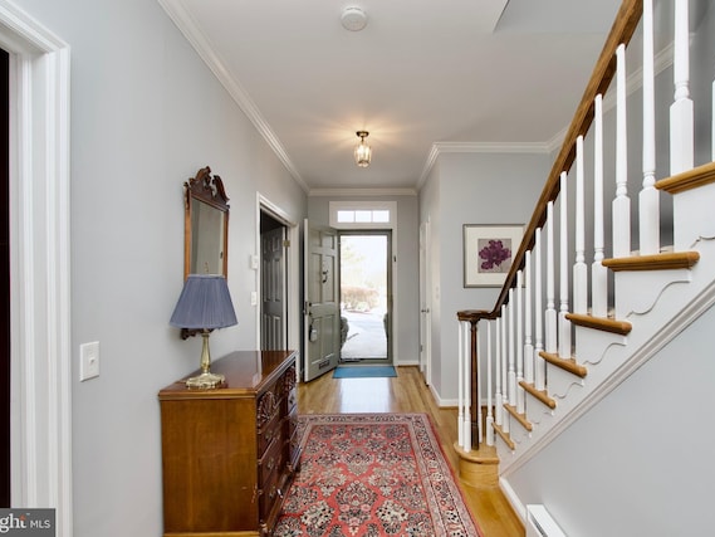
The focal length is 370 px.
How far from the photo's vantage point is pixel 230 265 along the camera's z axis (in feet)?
8.08

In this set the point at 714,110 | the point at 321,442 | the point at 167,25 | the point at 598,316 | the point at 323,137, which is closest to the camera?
the point at 714,110

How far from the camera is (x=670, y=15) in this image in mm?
2052

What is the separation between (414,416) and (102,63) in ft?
10.7

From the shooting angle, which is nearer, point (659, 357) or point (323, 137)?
point (659, 357)

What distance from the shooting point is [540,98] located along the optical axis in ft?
9.01

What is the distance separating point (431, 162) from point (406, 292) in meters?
2.06

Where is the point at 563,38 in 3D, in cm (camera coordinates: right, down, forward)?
(118, -132, 206)

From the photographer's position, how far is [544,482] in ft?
5.39

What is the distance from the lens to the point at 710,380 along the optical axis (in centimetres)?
83

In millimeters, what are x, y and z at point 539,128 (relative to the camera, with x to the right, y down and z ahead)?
(1672, -1276, 3293)

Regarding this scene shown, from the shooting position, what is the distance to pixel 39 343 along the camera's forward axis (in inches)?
42.3

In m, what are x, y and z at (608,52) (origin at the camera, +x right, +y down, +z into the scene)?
(0.85, -0.73, 1.20)

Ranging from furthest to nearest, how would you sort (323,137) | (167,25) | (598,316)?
1. (323,137)
2. (167,25)
3. (598,316)

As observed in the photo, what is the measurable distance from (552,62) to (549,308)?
169cm

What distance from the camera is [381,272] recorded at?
7.11 m

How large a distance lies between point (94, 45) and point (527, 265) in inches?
78.7

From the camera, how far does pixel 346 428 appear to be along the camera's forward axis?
3.16 m

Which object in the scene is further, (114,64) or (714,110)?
(114,64)

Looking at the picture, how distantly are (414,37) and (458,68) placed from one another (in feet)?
1.48

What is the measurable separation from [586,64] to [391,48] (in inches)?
50.7

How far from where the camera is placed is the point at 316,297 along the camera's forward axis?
472 centimetres

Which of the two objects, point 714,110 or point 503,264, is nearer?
point 714,110
